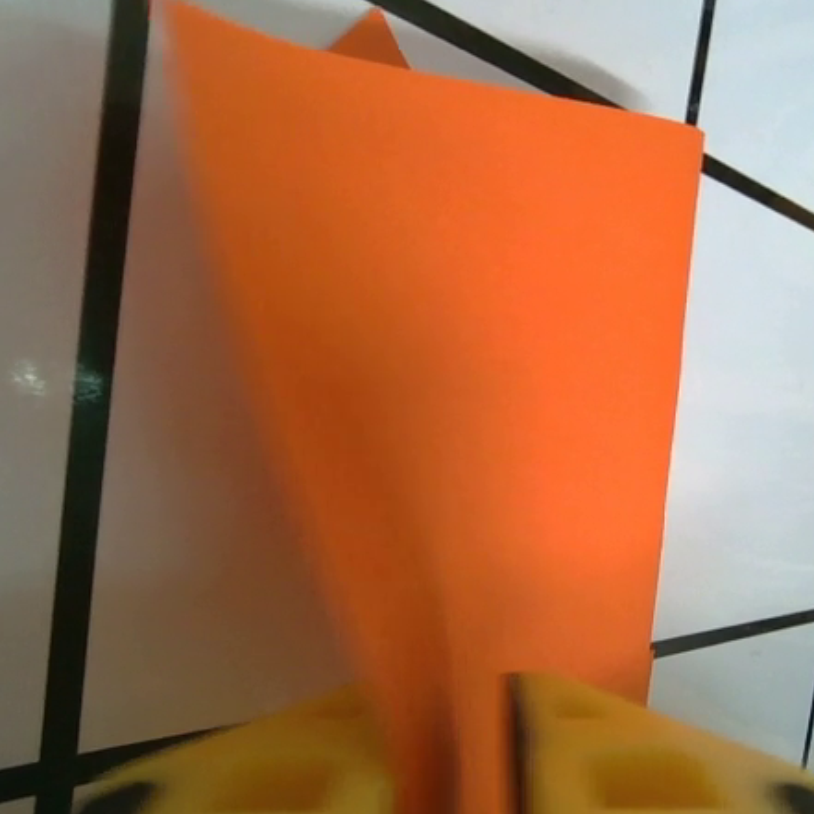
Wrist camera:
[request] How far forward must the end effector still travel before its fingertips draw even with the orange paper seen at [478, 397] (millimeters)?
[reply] 32 mm
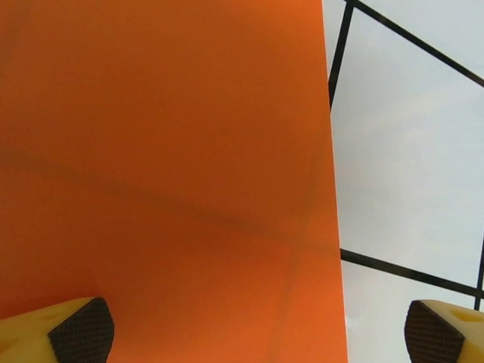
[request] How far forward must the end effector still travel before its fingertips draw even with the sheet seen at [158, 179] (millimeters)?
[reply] 25 mm
